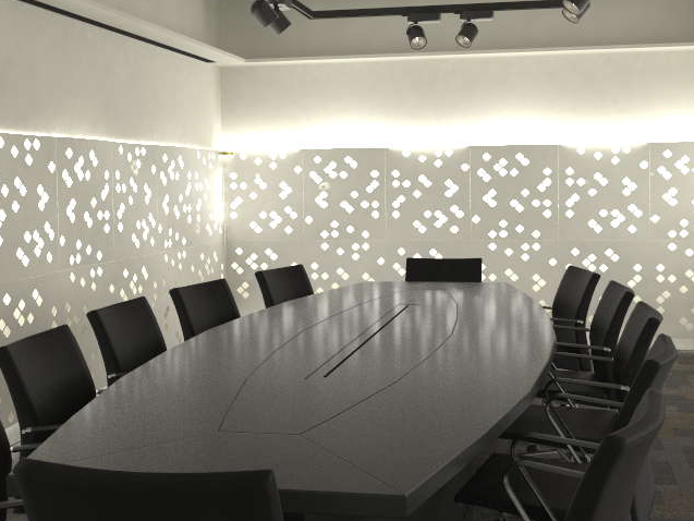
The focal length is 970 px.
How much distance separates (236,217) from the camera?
701cm

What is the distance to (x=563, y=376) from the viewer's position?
3.86 m

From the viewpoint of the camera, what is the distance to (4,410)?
14.1 ft

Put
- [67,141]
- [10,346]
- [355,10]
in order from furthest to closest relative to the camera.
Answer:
1. [355,10]
2. [67,141]
3. [10,346]

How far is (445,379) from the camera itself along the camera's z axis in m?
2.53

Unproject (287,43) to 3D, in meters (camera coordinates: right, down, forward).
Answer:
(-0.43, -1.57, 6.97)

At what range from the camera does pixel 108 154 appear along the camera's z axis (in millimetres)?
5212

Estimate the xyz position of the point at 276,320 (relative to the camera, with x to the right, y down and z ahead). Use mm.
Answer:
(-266, 228, 3651)

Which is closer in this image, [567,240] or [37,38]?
[37,38]

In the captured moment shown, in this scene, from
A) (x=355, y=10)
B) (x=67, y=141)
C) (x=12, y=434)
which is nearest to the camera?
(x=12, y=434)

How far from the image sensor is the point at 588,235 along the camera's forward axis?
6480 mm

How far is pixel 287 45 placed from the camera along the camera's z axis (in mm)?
6975

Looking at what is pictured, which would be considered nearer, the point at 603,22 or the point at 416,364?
the point at 416,364

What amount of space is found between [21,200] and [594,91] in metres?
3.93

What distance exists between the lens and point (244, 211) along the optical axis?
699cm

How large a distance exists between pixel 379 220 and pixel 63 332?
13.3 feet

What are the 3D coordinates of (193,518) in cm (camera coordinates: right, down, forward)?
(-23, 38, 145)

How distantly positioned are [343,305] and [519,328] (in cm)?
93

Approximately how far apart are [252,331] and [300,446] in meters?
1.50

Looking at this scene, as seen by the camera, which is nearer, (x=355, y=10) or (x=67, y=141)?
(x=67, y=141)

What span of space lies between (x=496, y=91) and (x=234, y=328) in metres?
3.79

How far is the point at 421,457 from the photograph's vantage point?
183 centimetres

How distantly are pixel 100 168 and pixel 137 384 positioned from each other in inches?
110
